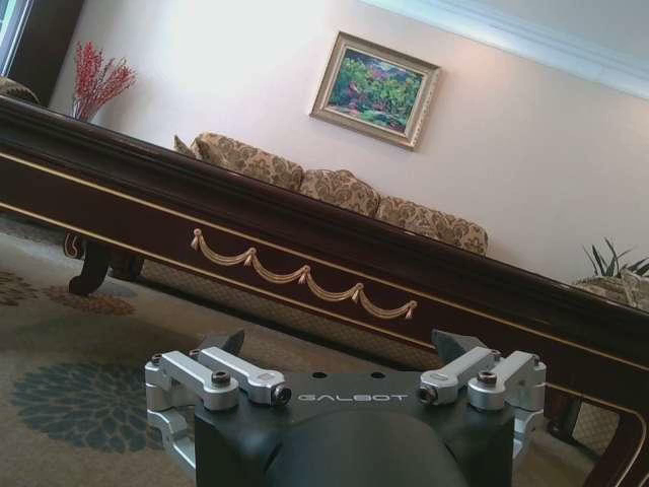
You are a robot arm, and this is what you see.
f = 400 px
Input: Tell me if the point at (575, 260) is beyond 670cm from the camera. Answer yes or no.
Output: No.
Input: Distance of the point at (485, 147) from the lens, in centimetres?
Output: 289.8cm.
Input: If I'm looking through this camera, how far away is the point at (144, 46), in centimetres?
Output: 284.0cm.
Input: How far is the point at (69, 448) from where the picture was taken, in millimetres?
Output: 620mm.
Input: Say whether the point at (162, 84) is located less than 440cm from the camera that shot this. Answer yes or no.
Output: Yes.
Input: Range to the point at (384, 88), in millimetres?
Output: 2884mm.
